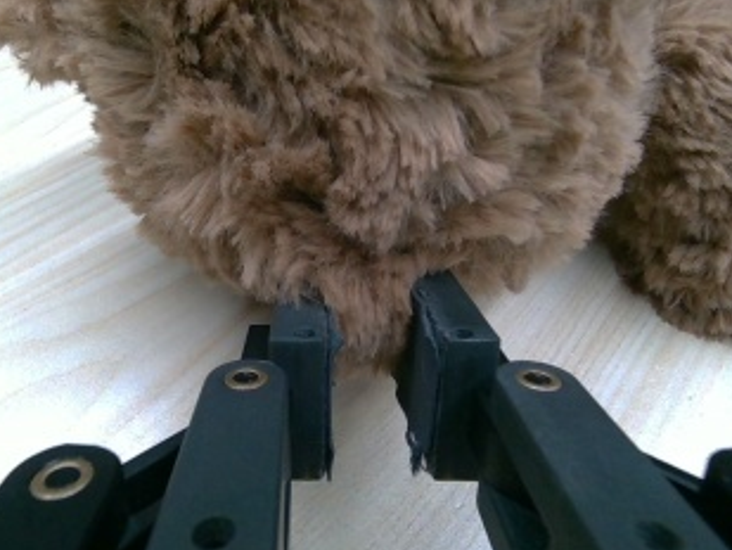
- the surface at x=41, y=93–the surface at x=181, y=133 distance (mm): 192
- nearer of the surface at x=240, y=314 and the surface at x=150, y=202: surface at x=150, y=202
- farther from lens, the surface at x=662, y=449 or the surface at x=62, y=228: surface at x=62, y=228
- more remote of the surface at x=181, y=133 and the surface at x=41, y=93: surface at x=41, y=93
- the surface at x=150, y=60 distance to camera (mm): 77
